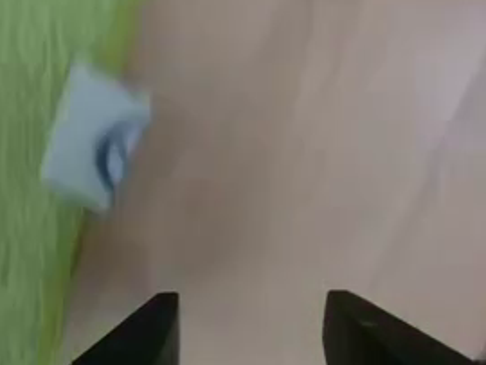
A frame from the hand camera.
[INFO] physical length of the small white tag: 2.3 cm.
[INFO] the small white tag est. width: 1.5 cm.
